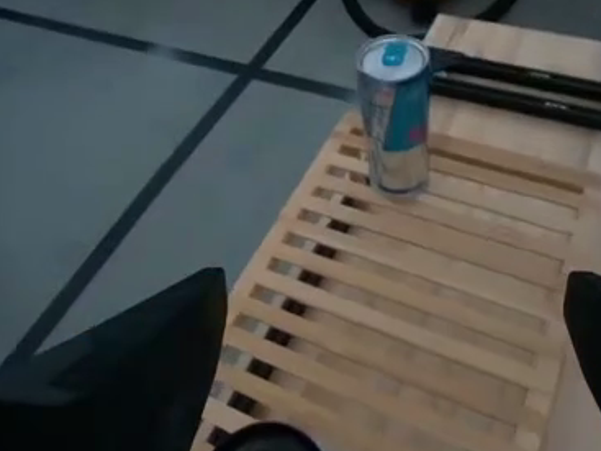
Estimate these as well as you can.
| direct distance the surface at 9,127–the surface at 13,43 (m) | 0.582 |
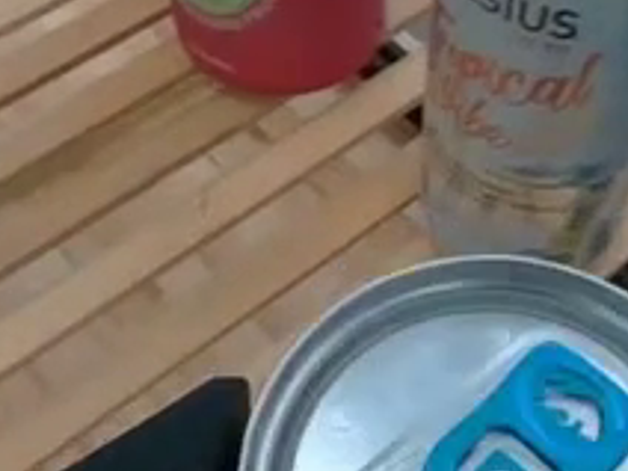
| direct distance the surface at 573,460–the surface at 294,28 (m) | 0.194 |
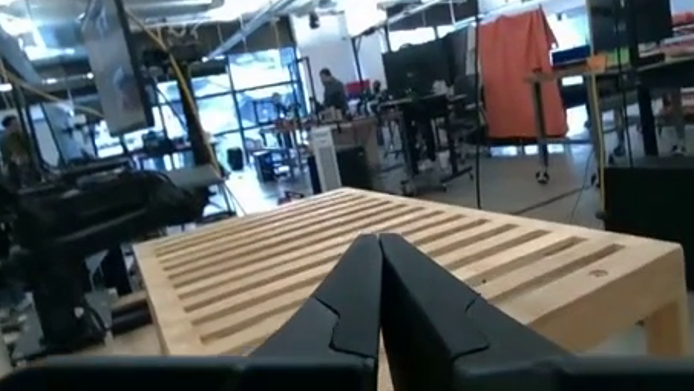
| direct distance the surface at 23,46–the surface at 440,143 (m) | 4.286 |
